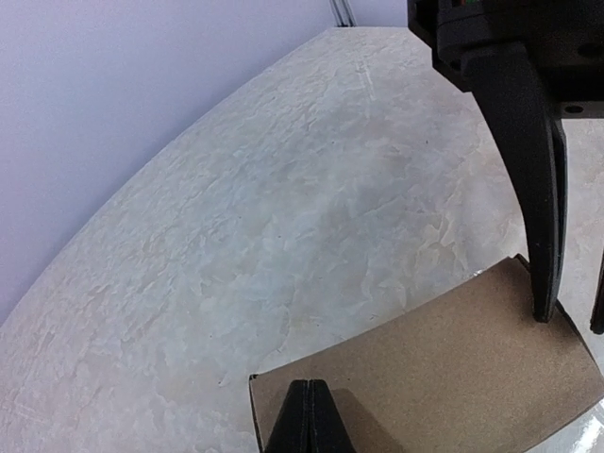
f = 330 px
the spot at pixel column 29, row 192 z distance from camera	431 millimeters
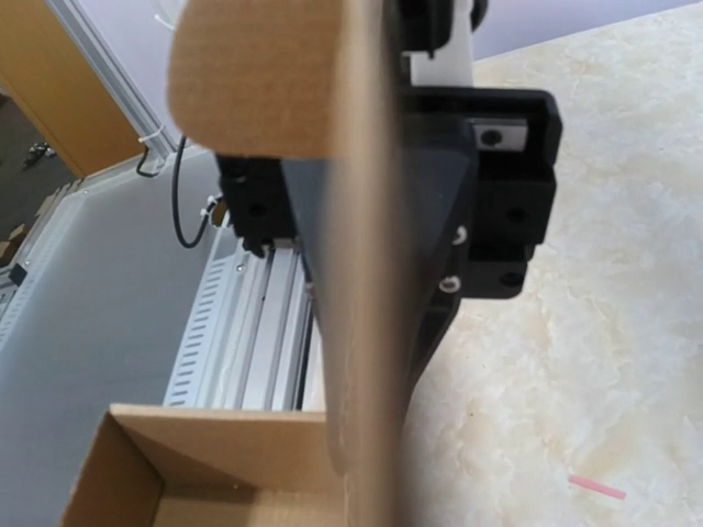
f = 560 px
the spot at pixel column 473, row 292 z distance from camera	183 millimeters
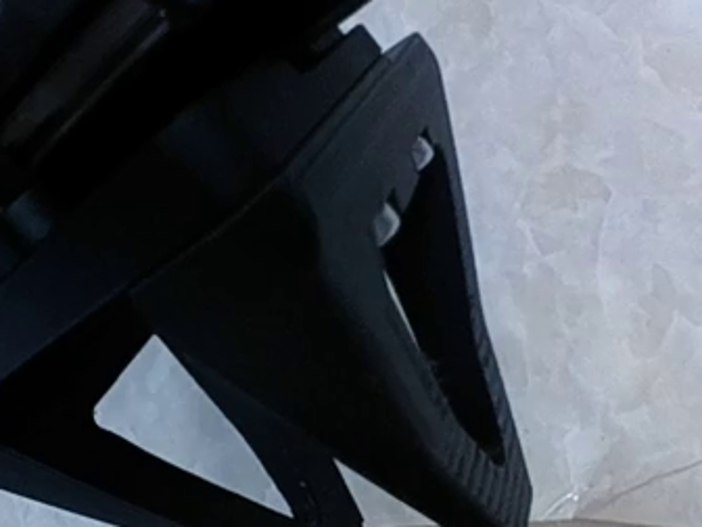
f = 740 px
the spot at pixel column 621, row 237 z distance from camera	216 millimeters
